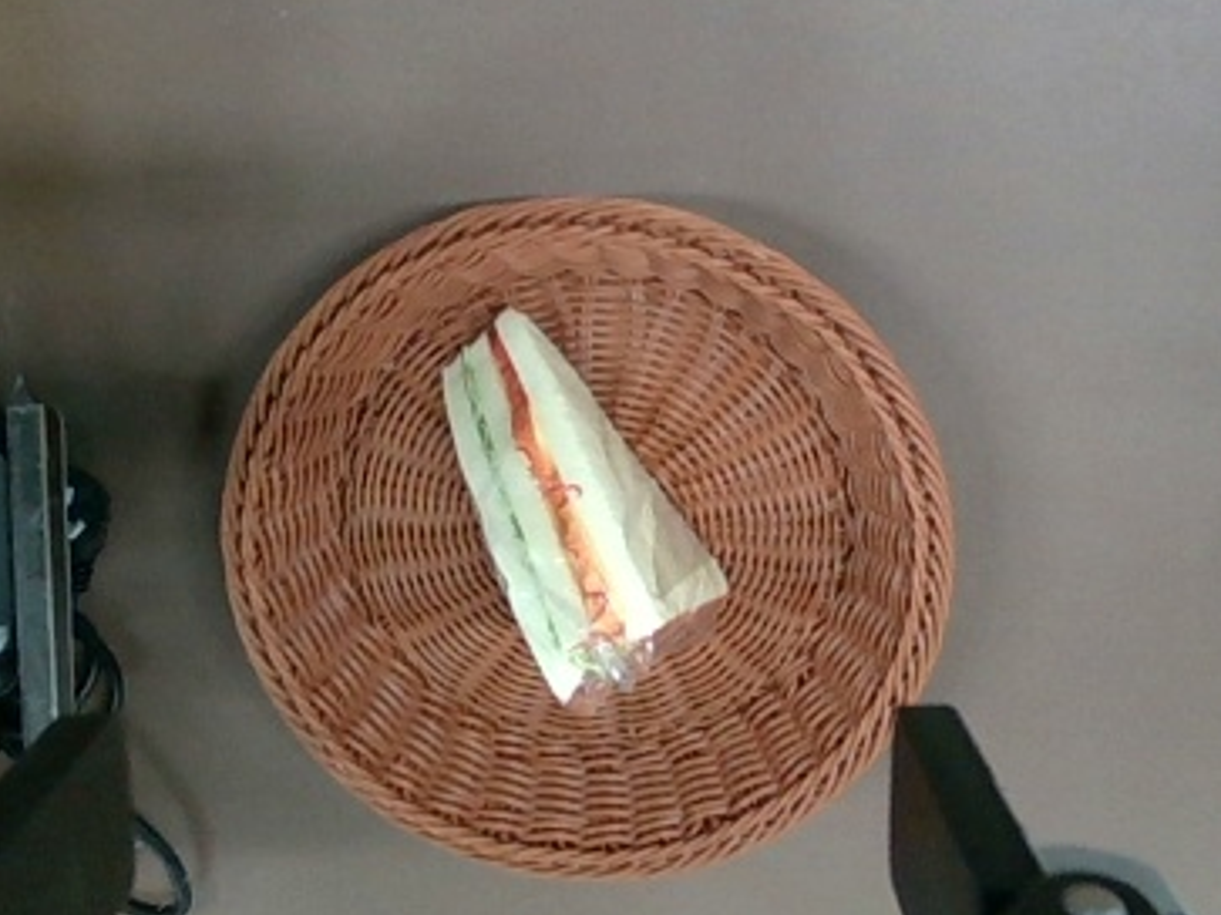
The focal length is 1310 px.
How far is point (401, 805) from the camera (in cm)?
55.0
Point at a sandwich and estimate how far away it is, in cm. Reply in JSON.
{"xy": [573, 506], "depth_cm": 47.2}
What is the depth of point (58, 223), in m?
0.554
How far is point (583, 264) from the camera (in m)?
0.527
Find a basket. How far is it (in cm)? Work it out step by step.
Pixel: (371, 647)
Endpoints: (220, 538), (953, 538)
Size in the image = 953 - 220 = 733 px
True size: about 29.3 cm
Distance from the camera = focal length * true size / size in the image = 1310 * 29.3 / 733 = 52.4 cm
